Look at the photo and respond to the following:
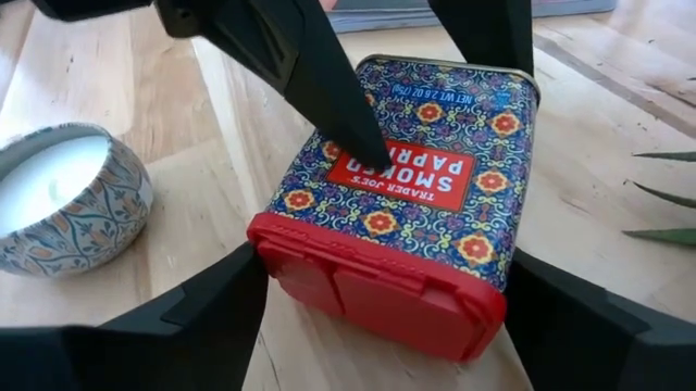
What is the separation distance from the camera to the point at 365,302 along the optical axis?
95 mm

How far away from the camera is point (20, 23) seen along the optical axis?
1.102ft

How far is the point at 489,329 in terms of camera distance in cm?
8.0

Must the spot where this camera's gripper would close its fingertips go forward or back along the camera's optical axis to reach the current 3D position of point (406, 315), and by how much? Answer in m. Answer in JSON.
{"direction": "back", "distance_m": 0.019}

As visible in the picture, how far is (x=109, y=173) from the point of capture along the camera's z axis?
0.431ft

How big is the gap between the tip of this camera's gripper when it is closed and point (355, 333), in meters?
0.028

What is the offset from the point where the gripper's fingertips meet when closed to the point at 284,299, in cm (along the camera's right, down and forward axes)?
(-3.4, 1.8, 1.7)

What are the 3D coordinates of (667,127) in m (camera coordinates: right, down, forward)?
(0.137, -0.030, 0.151)

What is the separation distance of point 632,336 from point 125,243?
0.537ft

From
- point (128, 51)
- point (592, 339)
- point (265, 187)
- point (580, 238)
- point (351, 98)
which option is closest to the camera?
point (592, 339)

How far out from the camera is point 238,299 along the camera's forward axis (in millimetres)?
78

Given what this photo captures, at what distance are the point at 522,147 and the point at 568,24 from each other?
168mm

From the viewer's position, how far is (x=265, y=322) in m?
0.122

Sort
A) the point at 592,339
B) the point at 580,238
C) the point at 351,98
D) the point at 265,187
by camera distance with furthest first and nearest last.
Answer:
the point at 265,187
the point at 580,238
the point at 351,98
the point at 592,339

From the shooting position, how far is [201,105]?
208 millimetres

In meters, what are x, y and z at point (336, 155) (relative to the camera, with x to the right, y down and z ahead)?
(-0.004, -0.012, 0.102)

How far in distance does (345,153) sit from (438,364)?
0.228 ft

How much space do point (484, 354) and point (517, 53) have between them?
9.6 cm

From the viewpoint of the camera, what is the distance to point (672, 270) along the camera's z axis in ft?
0.373

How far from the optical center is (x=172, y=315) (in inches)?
2.39

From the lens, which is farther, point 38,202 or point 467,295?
point 38,202

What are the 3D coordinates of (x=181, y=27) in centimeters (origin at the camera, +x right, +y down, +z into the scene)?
(-5.2, -5.3, 10.7)

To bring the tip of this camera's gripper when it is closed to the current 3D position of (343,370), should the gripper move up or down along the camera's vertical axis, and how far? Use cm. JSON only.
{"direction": "down", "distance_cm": 3.5}

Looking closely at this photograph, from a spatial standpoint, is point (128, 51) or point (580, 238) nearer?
point (580, 238)

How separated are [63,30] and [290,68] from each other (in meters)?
0.345

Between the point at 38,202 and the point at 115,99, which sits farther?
the point at 115,99

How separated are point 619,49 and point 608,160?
0.087 meters
